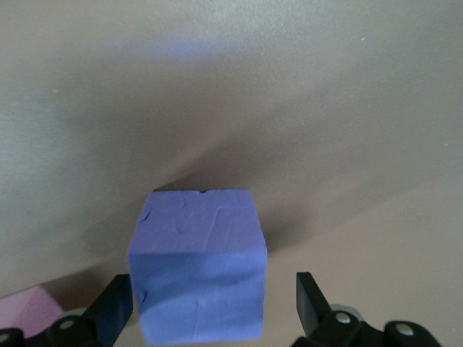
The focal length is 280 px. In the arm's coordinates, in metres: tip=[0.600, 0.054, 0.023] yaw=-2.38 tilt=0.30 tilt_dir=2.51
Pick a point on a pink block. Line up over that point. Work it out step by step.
Pink block: pixel (30, 310)
Where the gripper would land: (214, 276)
Gap right in the picture ≈ -0.120 m
Gap up in the picture ≈ -0.032 m
Picture right, in the arm's axes = (cos(yaw), sin(yaw)) = (cos(-2.38), sin(-2.38)) = (-0.724, -0.690)
Picture up, in the arm's axes = (-sin(yaw), cos(yaw)) = (0.690, -0.724)
Move = gap right · picture right + gap up · picture up = -0.120 · (-0.724, -0.690) + (-0.032) · (0.690, -0.724) = (0.065, 0.106) m
Target = tip + move = (0.600, 0.054) + (0.065, 0.106) = (0.665, 0.160) m
Length of the move = √(0.065² + 0.106²) = 0.124 m
Lined up before moving (within 0.02 m)? 0.124 ≥ 0.02, so no
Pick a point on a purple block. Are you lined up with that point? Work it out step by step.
Purple block: pixel (198, 251)
Where the gripper would land: (214, 276)
Gap right in the picture ≈ -0.006 m
Gap up in the picture ≈ 0.042 m
Picture right, in the arm's axes = (cos(yaw), sin(yaw)) = (cos(-2.38), sin(-2.38)) = (-0.724, -0.690)
Picture up, in the arm's axes = (-sin(yaw), cos(yaw)) = (0.690, -0.724)
Move = gap right · picture right + gap up · picture up = -0.006 · (-0.724, -0.690) + 0.042 · (0.690, -0.724) = (0.033, -0.026) m
Target = tip + move = (0.600, 0.054) + (0.033, -0.026) = (0.633, 0.028) m
Length of the move = √(0.033² + (-0.026)²) = 0.042 m
Lined up (within 0.02 m)? 0.042 ≥ 0.02, so no
